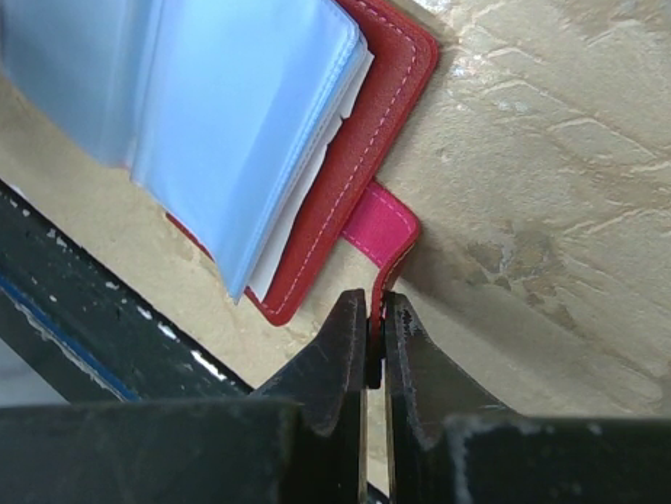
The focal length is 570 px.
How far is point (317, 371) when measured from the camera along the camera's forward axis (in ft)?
0.30

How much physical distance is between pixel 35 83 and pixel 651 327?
0.672ft

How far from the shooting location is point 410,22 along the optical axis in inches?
4.88

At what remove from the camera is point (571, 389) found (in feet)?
0.47

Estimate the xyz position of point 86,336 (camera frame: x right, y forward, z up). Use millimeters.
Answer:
(-119, 285, -40)

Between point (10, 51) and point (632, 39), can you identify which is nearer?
point (632, 39)

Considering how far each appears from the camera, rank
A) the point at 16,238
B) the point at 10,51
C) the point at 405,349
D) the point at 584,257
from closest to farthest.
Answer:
the point at 405,349 < the point at 584,257 < the point at 10,51 < the point at 16,238

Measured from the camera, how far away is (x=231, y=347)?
0.735ft

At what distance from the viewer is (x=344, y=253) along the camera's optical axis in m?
0.17

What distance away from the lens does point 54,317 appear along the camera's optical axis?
0.973 feet

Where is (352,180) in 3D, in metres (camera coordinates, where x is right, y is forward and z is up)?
(0.004, 0.147, 0.018)

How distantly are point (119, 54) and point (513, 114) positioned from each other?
0.382 feet

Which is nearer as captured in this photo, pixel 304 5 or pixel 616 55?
pixel 616 55

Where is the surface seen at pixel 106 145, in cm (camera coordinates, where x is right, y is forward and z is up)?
(-7.5, 19.3, 3.5)

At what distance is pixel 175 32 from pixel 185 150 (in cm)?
3.4

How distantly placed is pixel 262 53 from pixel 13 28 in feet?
0.35

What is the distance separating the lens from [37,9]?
0.18 metres

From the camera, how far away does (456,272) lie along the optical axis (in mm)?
148

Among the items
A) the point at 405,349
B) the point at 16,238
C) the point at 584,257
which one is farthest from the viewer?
the point at 16,238

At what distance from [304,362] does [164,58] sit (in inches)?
4.20

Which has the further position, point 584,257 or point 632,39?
point 584,257

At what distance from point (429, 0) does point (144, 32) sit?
0.09 meters

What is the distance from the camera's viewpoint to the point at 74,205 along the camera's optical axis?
0.25m
